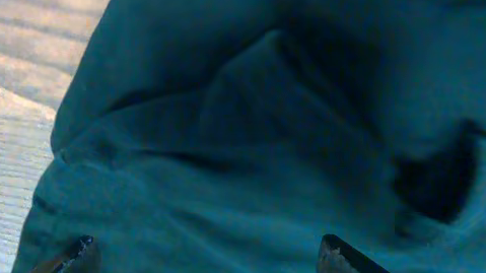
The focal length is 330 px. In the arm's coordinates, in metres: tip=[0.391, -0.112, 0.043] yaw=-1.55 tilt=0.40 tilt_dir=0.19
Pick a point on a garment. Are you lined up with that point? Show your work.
Garment: pixel (225, 144)
Spot straight below the gripper: (208, 203)
Offset right in the image ~ 0.008 m
Offset up in the image ~ 0.027 m
Image right, in the arm's axes = (cos(yaw), sin(yaw)) = (cos(-1.55), sin(-1.55)) = (0.021, -1.000)
Image up, in the arm's axes = (-sin(yaw), cos(yaw)) = (1.000, 0.021)
Move = offset right * image right + offset up * image up = 0.008 * (0.021, -1.000) + 0.027 * (1.000, 0.021) = (0.027, -0.007) m
Goal = tip + move = (0.391, -0.112) + (0.027, -0.007) = (0.418, -0.119) m
Distance to move = sqrt(0.027**2 + (-0.007)**2) = 0.028 m
Lined up (within 0.02 m)? 0.028 >= 0.02, so no
